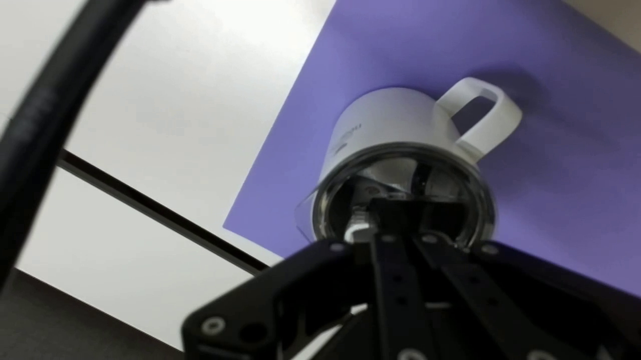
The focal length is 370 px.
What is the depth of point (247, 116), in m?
0.26
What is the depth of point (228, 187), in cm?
29.4
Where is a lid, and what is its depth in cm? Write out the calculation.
Position in the image: (406, 171)
Edges: (314, 189), (491, 197)
Span in pixels = √((491 − 314)² + (197 − 189)²) = 177 px
Physical span ≈ 7.8 cm
Distance from the camera = focal length × physical span ÷ span in pixels = 370 × 7.8 ÷ 177 = 16.3 cm
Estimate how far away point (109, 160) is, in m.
0.30
